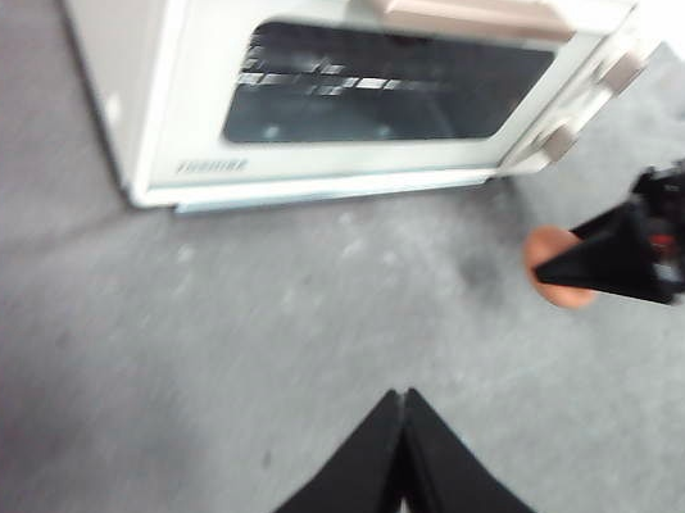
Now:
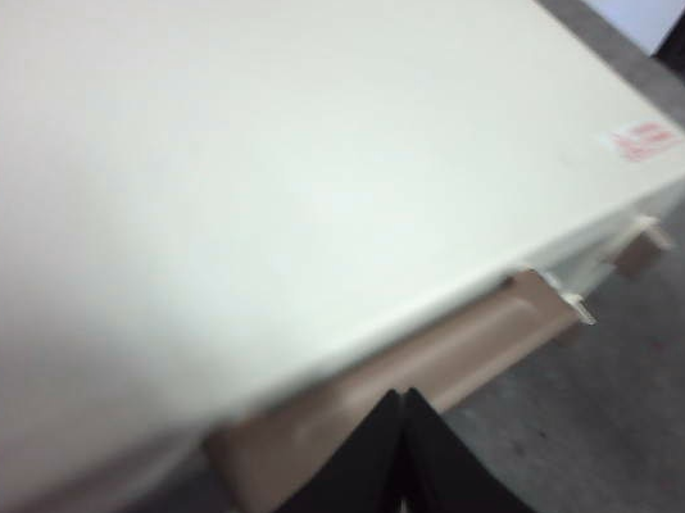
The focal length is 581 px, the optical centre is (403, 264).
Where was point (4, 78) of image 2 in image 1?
out of view
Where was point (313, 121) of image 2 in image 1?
out of view
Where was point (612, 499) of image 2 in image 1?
hidden
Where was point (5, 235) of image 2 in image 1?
out of view
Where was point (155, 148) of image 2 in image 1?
out of view
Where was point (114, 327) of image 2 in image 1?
out of view
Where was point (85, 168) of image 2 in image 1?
out of view
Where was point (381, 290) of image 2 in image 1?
out of view
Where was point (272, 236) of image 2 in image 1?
out of view
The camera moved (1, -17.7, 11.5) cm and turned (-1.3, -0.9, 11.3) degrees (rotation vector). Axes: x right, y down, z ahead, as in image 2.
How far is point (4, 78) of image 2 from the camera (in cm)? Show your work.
Match in image 1: out of view, so can't triangulate
Estimated depth ≈ 18.4 cm
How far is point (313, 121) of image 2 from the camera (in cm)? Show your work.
Match in image 1: out of view, so can't triangulate
Estimated depth ≈ 21.7 cm
